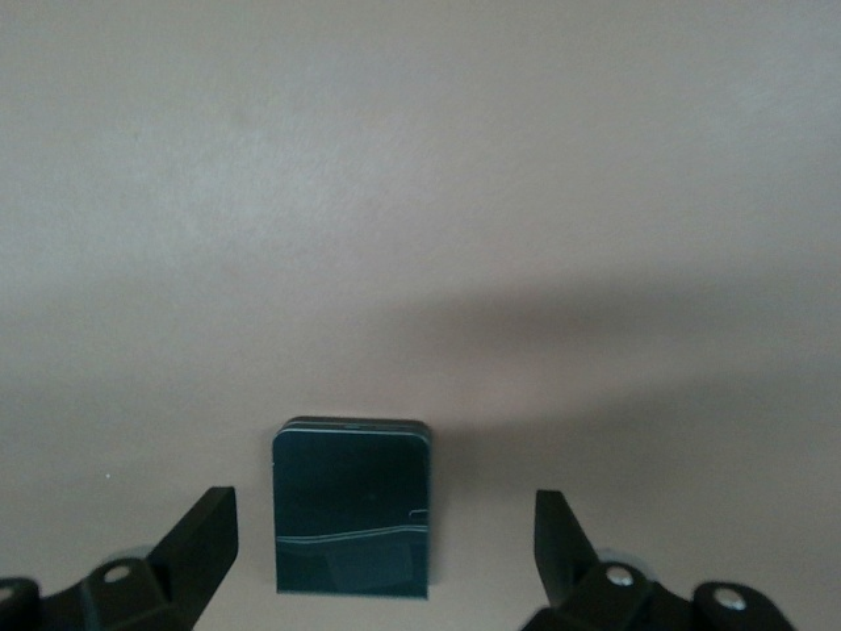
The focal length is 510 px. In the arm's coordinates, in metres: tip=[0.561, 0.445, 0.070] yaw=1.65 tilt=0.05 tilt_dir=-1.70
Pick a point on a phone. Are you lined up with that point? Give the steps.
Phone: pixel (351, 476)
Where the gripper would land: (405, 439)
Offset right in the image: about -0.024 m
Offset up in the image: about -0.018 m
Image right, in the arm's axes = (cos(yaw), sin(yaw)) = (cos(1.65), sin(1.65)) = (-0.079, 0.997)
Image up, in the arm's axes = (-sin(yaw), cos(yaw)) = (-0.997, -0.079)
Move = offset right * image right + offset up * image up = -0.024 * (-0.079, 0.997) + (-0.018) * (-0.997, -0.079) = (0.020, -0.023) m
Target = tip + move = (0.561, 0.445) + (0.020, -0.023) = (0.581, 0.422) m
Length of the move = sqrt(0.020^2 + (-0.023)^2) = 0.030 m
Lined up (within 0.02 m)? 0.030 >= 0.02, so no
